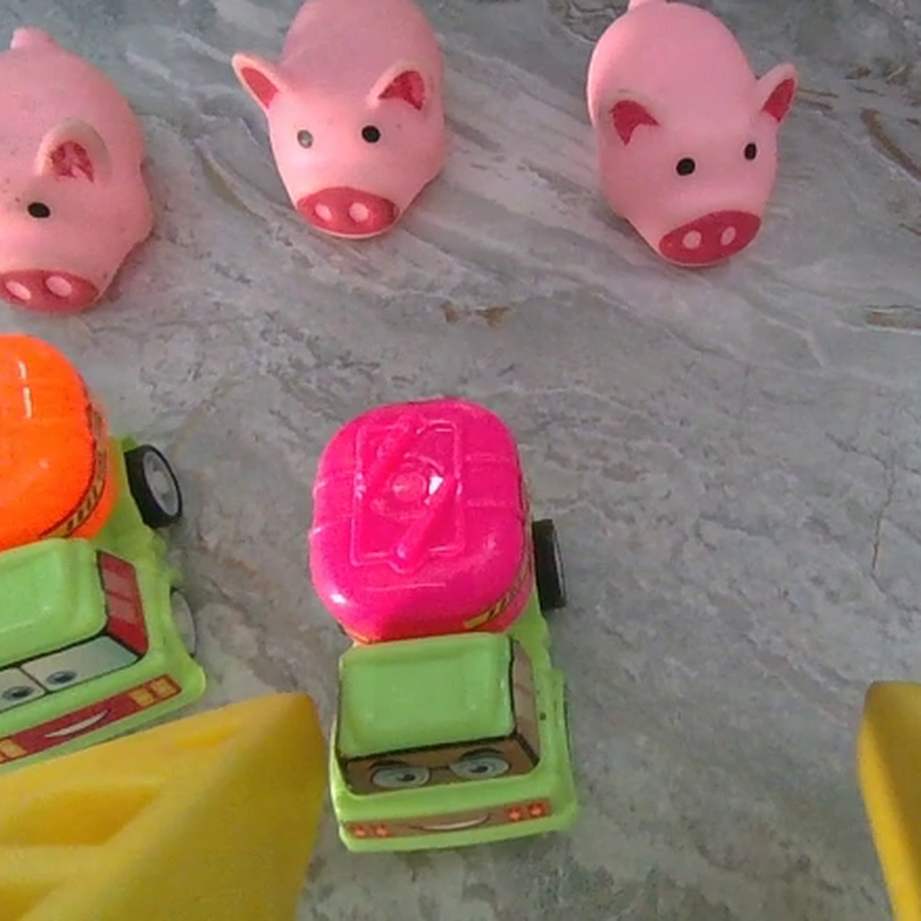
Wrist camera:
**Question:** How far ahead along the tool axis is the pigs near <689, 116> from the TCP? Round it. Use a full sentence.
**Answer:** Only counting the approach direction, the pigs near <689, 116> is forward of the fingertip plane by 7 centimeters.

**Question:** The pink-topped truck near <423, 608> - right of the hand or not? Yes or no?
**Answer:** no

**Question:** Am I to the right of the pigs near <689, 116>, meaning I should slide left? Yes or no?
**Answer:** no

